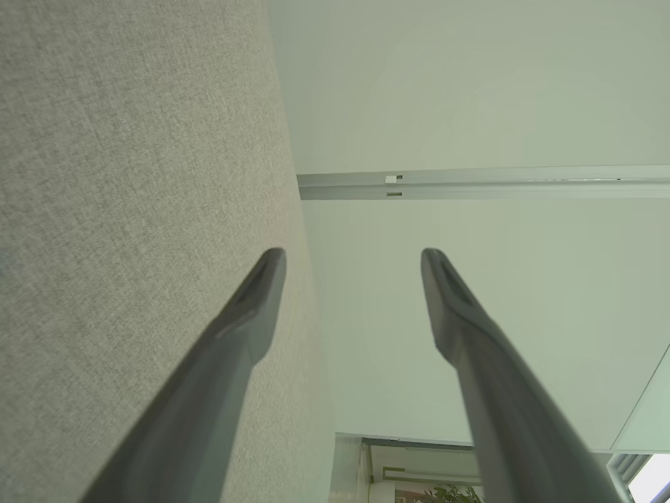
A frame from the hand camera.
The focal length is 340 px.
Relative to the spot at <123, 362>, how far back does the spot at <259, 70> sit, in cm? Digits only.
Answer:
12.3
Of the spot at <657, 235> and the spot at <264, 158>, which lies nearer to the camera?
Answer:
spot at <264, 158>
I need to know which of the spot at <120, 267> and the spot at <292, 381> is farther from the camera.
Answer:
spot at <292, 381>
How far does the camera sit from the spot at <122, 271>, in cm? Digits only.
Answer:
15.6
